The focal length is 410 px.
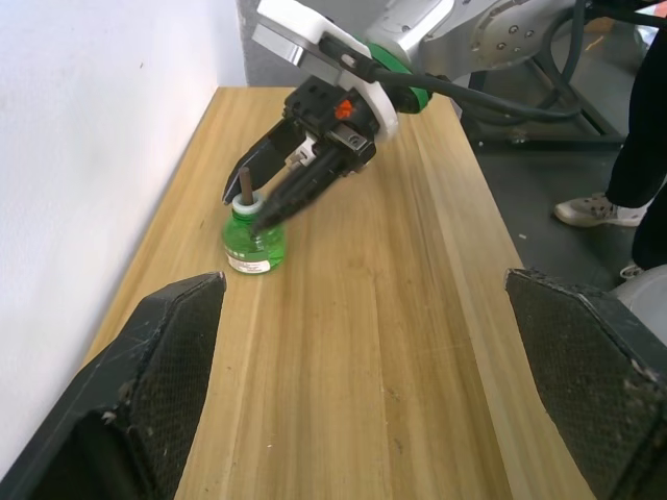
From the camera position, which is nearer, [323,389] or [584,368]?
[584,368]

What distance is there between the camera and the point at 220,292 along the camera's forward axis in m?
0.100

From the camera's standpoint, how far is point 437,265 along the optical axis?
0.994 feet

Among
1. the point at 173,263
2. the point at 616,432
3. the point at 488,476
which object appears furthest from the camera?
the point at 173,263

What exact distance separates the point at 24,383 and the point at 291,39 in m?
0.229

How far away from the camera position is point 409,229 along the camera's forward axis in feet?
1.089

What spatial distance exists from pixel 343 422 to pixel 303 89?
0.204 m

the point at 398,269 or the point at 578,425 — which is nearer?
the point at 578,425

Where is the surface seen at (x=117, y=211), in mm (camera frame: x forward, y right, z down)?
(299, -158, -26)

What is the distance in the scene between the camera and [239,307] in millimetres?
279

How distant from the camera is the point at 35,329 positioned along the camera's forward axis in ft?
0.738

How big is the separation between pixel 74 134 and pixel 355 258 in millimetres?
201

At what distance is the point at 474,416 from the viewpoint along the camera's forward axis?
0.224 meters

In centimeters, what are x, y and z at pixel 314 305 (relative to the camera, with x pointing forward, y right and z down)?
(27.8, -1.3, 3.9)

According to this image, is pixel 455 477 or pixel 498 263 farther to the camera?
pixel 498 263

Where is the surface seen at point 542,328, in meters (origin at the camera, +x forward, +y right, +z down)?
(0.086, 0.044, 0.017)

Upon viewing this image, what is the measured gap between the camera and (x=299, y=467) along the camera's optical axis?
0.678ft

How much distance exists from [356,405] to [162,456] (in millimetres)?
178

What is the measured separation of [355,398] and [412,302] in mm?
78

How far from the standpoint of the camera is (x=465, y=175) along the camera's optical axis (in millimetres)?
395

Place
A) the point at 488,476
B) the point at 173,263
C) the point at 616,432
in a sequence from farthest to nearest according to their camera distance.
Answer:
the point at 173,263, the point at 488,476, the point at 616,432

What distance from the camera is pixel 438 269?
29.9cm

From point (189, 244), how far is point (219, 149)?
0.475 feet
